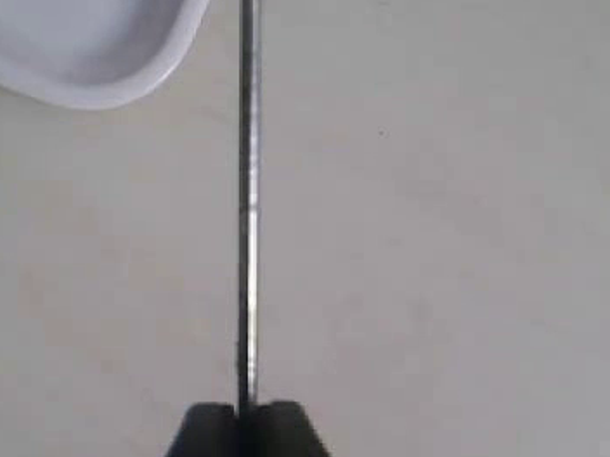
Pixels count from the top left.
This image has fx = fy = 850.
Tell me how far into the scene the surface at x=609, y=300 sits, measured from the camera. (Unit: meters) Approximately 0.265 meters
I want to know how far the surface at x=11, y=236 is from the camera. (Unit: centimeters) Approximately 23.4 centimeters
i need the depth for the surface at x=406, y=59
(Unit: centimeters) Approximately 25.9 centimeters
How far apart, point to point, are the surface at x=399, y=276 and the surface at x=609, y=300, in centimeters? Approximately 6.4 centimeters
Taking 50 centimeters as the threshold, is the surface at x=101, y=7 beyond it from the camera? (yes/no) No
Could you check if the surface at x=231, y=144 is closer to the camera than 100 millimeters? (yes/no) No
